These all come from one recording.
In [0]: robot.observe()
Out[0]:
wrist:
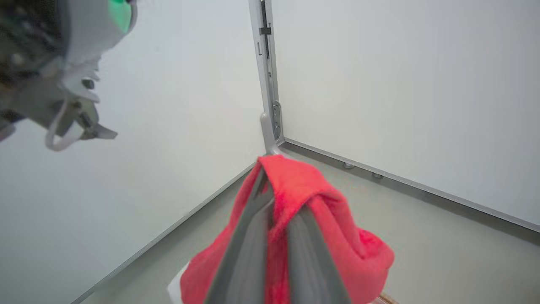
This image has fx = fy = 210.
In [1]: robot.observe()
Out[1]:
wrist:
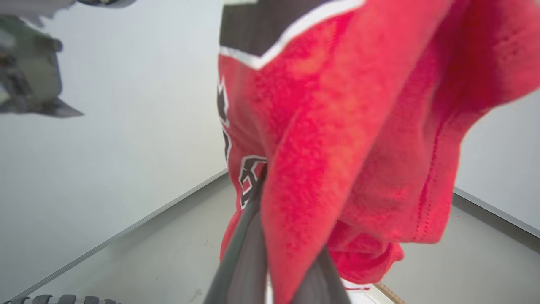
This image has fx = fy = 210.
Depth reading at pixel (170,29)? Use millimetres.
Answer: 383 millimeters
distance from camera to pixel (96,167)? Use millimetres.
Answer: 413 millimeters
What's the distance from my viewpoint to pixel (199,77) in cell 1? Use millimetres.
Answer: 466 millimeters
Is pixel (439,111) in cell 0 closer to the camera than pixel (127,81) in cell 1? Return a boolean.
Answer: false
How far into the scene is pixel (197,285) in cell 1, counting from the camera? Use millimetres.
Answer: 478 millimeters
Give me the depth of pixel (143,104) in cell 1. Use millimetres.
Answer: 415 millimeters
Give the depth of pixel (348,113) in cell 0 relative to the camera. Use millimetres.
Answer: 648 millimeters
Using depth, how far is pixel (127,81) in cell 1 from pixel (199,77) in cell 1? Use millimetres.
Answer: 143 millimeters
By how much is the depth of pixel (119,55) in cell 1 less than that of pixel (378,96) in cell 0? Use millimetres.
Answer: 212 millimeters
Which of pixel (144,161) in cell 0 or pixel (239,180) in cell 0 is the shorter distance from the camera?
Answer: pixel (144,161) in cell 0
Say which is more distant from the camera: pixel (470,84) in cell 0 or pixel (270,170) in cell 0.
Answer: pixel (470,84) in cell 0
